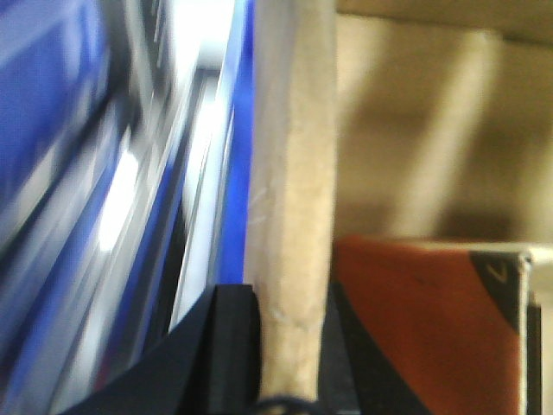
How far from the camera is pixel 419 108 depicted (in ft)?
0.948

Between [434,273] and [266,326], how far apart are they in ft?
0.383

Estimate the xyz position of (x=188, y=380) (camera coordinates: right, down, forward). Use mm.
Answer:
(-13, 32, 72)

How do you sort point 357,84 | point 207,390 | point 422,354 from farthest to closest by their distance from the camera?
1. point 357,84
2. point 422,354
3. point 207,390

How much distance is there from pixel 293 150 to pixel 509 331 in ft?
0.362

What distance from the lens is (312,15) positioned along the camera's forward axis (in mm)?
95

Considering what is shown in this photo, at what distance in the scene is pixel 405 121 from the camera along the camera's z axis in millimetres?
286

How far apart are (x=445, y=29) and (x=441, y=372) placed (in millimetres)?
221

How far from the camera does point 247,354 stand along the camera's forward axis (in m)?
0.085

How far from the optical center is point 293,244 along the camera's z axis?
0.290 feet

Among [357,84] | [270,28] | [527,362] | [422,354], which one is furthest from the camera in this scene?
[357,84]

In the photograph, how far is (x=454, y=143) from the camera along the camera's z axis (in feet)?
0.954

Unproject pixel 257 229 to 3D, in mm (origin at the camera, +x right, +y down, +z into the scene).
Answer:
(-2, 10, 106)

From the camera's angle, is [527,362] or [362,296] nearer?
[527,362]

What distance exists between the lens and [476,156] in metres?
0.292

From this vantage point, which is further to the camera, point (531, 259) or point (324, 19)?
point (531, 259)

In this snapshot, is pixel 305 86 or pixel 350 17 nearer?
pixel 305 86

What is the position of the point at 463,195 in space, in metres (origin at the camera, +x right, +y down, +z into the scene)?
(0.130, 0.006, 0.286)

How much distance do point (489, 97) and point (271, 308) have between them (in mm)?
273

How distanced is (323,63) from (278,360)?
62 mm

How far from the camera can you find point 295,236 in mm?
89

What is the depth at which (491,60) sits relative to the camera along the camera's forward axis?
30.0 cm
